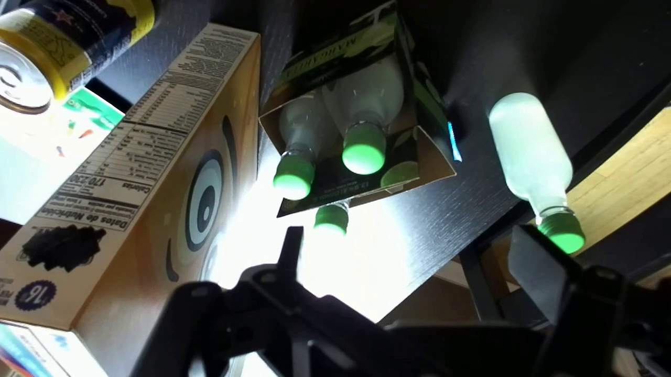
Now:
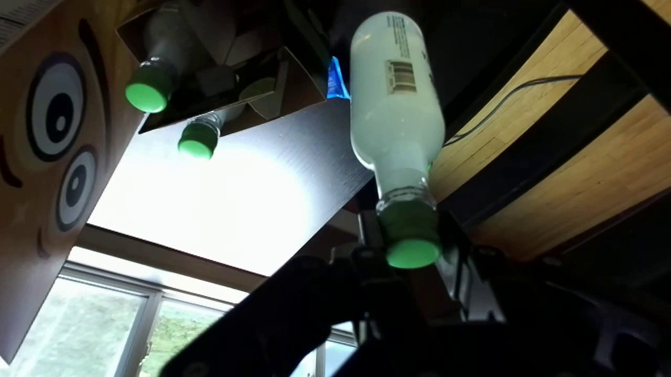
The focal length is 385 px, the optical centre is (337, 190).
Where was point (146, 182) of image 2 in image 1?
[250, 245]
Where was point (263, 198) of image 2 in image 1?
[363, 257]
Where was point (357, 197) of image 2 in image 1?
[460, 254]
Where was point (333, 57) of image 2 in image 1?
[448, 123]
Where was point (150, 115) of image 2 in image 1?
[284, 200]
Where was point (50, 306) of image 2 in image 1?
hidden
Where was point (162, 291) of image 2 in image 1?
hidden
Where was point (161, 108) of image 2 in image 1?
[305, 195]
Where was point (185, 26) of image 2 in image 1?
[319, 114]
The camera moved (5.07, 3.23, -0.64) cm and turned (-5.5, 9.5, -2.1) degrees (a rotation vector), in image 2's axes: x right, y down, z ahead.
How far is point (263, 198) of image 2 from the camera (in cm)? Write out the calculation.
In image 1: (363, 257)
Lens distortion: small
Corrected for the turn = (363, 257) rotated by (5.5, -9.5, 2.1) degrees = (297, 219)
Disparity in x = 297 − 263 = 34 px
Pixels from centre = 297 − 337 = -40 px
Depth = (focal length × move right − pixels from centre × move ahead) ÷ disparity = (385 × 5.07 − (-40) × (-0.64)) ÷ 34 = (1951.95 − 25.6) ÷ 34 = 1926.35 ÷ 34 = 56.7 cm
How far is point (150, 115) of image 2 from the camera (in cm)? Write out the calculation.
In image 1: (284, 200)
Lens distortion: small
Corrected for the turn = (284, 200) rotated by (5.5, -9.5, 2.1) degrees = (217, 159)
Disparity in x = 217 − 150 = 67 px
Pixels from centre = 217 − 337 = -120 px
Depth = (focal length × move right − pixels from centre × move ahead) ÷ disparity = (385 × 5.07 − (-120) × (-0.64)) ÷ 67 = (1951.95 − 76.8) ÷ 67 = 1875.15 ÷ 67 = 28.0 cm
